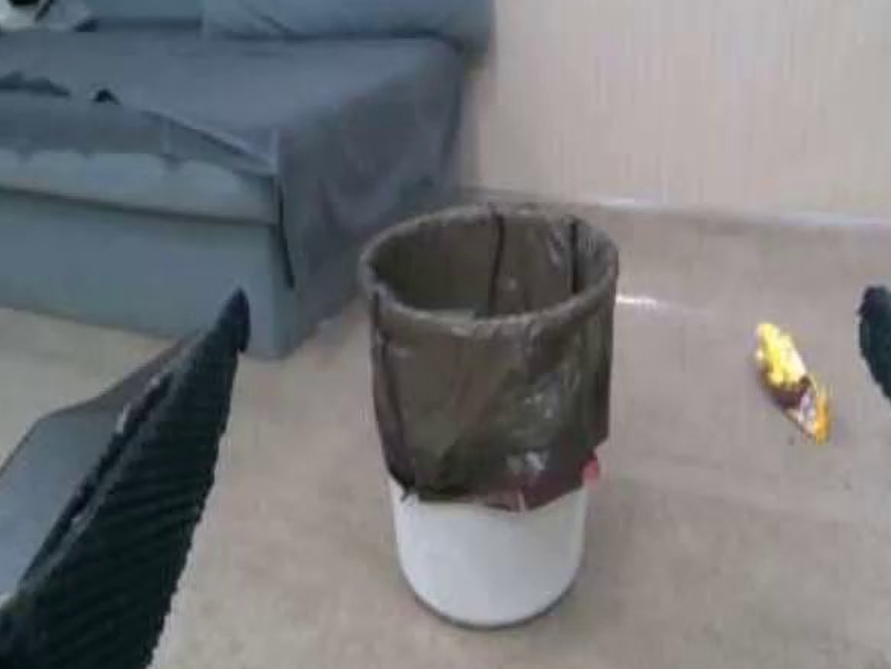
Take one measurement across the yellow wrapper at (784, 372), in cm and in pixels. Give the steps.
True size: about 17.5 cm
Edge pixels: (755, 328), (828, 437)
Size in the image = sqrt((828 - 755)^2 + (437 - 328)^2) = 131 px
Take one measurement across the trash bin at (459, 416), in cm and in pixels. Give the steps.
True size: about 21.1 cm
Edge pixels: (376, 416), (607, 416)
Size in the image = 607 - 376 = 231 px
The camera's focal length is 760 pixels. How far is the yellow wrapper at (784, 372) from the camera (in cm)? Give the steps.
Distance = focal length * true size / size in the image = 760 * 17.5 / 131 = 101.5 cm
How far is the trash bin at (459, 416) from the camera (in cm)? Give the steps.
Distance = focal length * true size / size in the image = 760 * 21.1 / 231 = 69.4 cm
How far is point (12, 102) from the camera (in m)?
1.228
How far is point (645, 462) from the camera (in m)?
0.941
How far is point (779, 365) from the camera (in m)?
1.083
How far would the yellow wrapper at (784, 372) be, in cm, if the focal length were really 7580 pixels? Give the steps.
Distance = focal length * true size / size in the image = 7580 * 17.5 / 131 = 1012.6 cm
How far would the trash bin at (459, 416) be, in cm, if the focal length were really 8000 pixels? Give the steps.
Distance = focal length * true size / size in the image = 8000 * 21.1 / 231 = 730.7 cm
